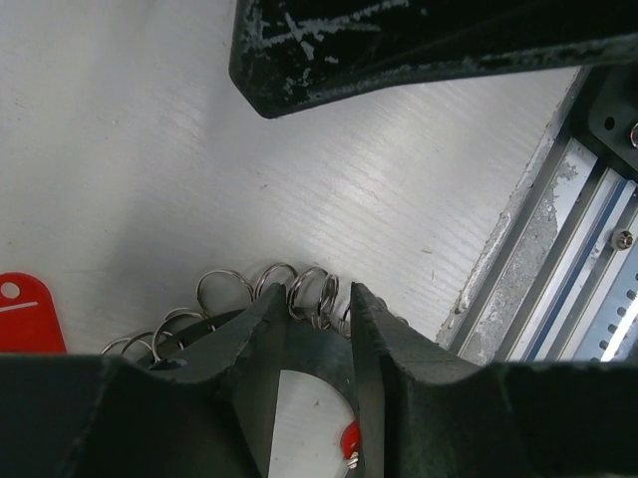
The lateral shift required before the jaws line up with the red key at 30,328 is 10.1 cm to the left.
